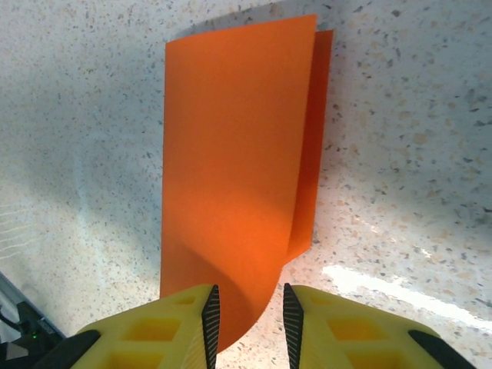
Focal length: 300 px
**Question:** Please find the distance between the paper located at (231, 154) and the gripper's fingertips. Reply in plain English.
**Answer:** The straight-line distance between the gripper tips and the paper located at (231, 154) is 8.0 cm.

